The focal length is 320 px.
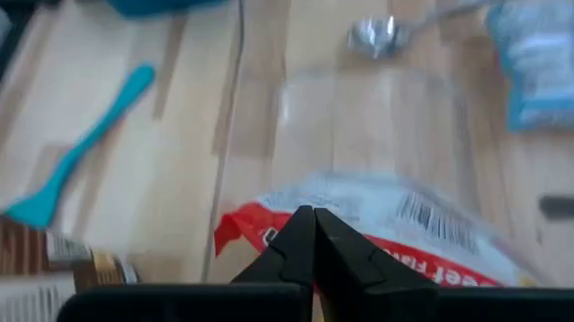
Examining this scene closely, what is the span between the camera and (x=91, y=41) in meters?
0.28

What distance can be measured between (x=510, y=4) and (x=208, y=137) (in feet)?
0.82

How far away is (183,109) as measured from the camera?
251 millimetres

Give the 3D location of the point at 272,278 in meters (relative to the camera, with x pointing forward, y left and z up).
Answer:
(0.060, 0.003, -0.022)

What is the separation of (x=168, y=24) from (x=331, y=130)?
0.577ft

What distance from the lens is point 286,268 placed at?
0.06 metres

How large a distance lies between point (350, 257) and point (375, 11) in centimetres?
27.5

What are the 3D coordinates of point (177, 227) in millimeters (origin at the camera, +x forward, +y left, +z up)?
(215, 74, -46)

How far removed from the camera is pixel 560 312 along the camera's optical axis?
3.5 cm

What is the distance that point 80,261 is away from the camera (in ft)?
0.56

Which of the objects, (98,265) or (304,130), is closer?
(98,265)

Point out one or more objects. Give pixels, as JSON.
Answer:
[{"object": "red-and-white snack packet", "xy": [363, 228]}]

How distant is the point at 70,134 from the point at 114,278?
0.419 ft

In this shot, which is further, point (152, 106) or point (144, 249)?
point (152, 106)

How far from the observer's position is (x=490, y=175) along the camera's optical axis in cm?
22.4

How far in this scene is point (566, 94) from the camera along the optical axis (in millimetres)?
202

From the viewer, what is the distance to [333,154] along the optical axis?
233 mm

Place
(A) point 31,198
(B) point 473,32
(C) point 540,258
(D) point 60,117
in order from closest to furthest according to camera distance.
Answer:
(C) point 540,258 < (A) point 31,198 < (D) point 60,117 < (B) point 473,32
